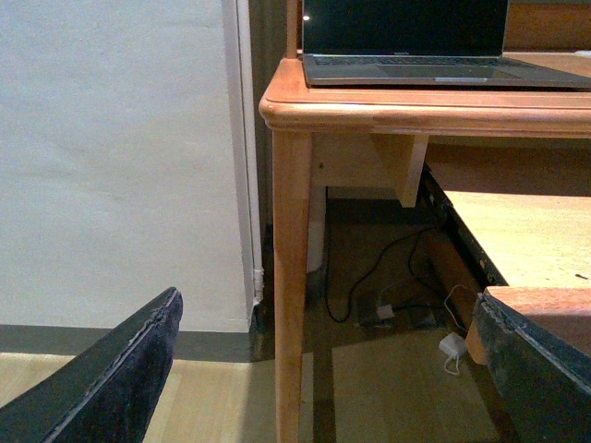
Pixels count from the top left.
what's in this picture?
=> A wooden desk with a dark laptop on top, some cables in the space underneath, a pale panel on the left, and two dark gripper fingers at the bottom edges.
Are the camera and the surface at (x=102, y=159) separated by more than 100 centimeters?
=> no
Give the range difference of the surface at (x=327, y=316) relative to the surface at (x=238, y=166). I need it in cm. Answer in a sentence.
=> It's 36.9 centimeters farther away.
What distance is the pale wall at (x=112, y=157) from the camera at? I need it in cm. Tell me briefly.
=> Roughly 66.7 centimeters.
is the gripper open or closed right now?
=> The gripper is open.
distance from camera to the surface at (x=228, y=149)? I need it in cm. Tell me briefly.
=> 66.6 centimeters or so.
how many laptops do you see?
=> There is one laptop.
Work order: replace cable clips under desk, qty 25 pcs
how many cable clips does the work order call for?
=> 25 pcs
